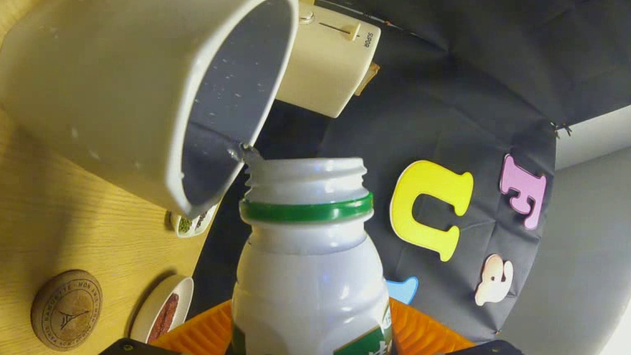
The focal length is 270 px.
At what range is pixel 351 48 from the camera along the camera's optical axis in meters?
0.33

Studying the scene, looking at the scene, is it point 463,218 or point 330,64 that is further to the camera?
point 463,218

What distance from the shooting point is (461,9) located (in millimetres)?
591

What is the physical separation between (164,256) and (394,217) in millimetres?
591

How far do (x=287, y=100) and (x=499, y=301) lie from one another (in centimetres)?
104.2

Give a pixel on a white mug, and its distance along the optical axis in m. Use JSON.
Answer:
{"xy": [137, 78], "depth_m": 0.038}

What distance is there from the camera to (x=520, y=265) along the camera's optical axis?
76.2cm

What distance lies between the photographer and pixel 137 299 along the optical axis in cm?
22.9

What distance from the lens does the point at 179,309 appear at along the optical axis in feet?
1.13

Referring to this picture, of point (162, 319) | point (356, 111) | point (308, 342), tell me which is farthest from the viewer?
point (356, 111)

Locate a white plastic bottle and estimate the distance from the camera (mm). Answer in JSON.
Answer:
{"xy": [310, 309], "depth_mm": 69}

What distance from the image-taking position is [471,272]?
73.3cm

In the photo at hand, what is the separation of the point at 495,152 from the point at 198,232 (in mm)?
914

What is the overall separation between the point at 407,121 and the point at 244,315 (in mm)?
773

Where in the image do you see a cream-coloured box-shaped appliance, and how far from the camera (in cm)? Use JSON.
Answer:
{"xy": [327, 57], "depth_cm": 33.7}

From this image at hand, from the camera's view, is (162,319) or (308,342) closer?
(308,342)

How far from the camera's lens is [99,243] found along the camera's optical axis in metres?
0.15

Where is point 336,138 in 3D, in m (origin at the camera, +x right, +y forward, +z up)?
(0.055, 0.720, 0.120)

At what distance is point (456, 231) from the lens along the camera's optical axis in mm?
736

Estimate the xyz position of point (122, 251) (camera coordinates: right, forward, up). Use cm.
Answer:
(-17.4, 19.1, -7.4)

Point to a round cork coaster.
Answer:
[67, 309]
